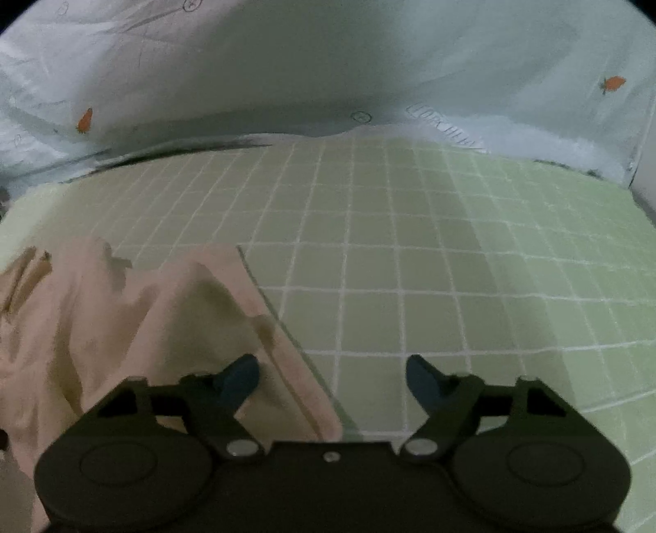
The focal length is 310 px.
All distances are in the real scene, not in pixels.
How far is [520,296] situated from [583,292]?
0.243ft

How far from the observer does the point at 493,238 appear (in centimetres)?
24.0

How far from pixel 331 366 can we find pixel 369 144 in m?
0.30

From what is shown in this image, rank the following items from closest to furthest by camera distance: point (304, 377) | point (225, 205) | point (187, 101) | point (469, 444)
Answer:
1. point (469, 444)
2. point (304, 377)
3. point (225, 205)
4. point (187, 101)

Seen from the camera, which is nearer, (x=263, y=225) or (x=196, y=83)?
(x=263, y=225)

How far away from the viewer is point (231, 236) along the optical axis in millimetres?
252

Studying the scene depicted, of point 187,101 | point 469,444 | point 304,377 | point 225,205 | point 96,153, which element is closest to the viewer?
point 469,444

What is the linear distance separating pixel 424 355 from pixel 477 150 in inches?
12.67

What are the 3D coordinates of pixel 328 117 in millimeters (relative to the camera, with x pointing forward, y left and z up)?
(378, 8, 228)

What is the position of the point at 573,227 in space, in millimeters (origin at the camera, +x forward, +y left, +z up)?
(253, -259, 60)

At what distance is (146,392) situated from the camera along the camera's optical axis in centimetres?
7.4

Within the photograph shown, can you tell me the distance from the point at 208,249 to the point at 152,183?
19.0 cm

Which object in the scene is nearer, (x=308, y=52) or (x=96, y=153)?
(x=308, y=52)

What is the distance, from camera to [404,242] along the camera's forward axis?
9.37 inches

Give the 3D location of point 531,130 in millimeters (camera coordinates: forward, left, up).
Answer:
(350, -299, 231)

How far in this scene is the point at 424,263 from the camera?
224 millimetres

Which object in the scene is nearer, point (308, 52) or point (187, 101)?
point (308, 52)

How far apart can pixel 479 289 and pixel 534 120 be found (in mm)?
341

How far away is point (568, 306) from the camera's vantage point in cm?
19.0

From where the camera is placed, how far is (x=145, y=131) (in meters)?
0.36

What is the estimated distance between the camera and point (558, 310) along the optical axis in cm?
18.8

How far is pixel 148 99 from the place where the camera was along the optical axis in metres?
0.31

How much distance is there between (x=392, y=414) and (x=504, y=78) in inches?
16.63
